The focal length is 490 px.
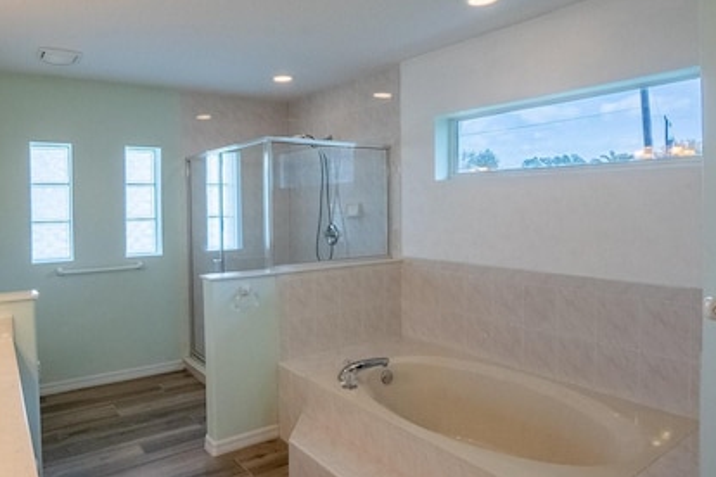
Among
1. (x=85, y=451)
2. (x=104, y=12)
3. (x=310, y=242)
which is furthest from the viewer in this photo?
(x=310, y=242)

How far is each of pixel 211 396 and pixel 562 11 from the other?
2868mm

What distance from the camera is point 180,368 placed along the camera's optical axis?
4.13 m

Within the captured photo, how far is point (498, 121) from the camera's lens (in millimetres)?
3093

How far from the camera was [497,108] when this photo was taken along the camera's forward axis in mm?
3001

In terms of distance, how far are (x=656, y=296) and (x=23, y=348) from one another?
2.92 meters

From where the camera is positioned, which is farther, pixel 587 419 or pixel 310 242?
pixel 310 242

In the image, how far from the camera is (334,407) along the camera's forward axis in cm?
256

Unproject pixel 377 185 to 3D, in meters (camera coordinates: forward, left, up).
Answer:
(3.71, -0.13, 0.41)

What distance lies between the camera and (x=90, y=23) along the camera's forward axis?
7.88 ft

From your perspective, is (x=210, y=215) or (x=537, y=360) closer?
(x=537, y=360)

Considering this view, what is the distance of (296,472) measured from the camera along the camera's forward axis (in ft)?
8.07

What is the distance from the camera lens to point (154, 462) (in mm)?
2688

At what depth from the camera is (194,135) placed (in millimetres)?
4089

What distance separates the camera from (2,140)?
324 centimetres

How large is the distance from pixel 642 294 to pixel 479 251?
89cm

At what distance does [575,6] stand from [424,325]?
2.11 meters

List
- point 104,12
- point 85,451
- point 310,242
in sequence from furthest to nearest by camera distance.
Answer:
point 310,242 → point 85,451 → point 104,12

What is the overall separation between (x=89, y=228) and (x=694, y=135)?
3853 millimetres

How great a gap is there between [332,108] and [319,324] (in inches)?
76.4

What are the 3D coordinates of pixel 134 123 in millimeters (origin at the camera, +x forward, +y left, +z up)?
(3774, 1852, 951)

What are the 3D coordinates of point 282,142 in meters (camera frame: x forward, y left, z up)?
(3.37, 0.55, 0.69)

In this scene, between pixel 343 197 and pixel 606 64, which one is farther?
pixel 343 197
